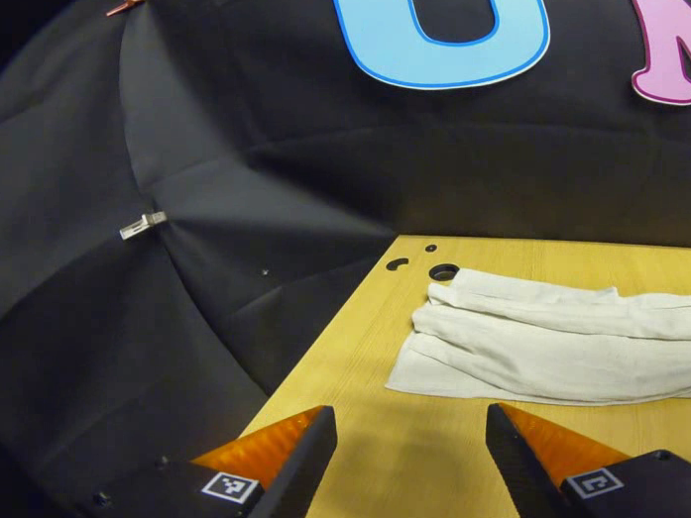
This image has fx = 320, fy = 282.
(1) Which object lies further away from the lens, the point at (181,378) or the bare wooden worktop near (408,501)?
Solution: The point at (181,378), it's more distant.
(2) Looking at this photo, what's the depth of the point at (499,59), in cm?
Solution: Roughly 30.2cm.
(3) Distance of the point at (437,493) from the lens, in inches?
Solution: Its depth is about 7.9in.
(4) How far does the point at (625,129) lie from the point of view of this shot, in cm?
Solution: It's 28.2cm away.
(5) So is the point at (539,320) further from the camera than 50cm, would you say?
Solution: No
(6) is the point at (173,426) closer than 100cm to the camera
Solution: Yes
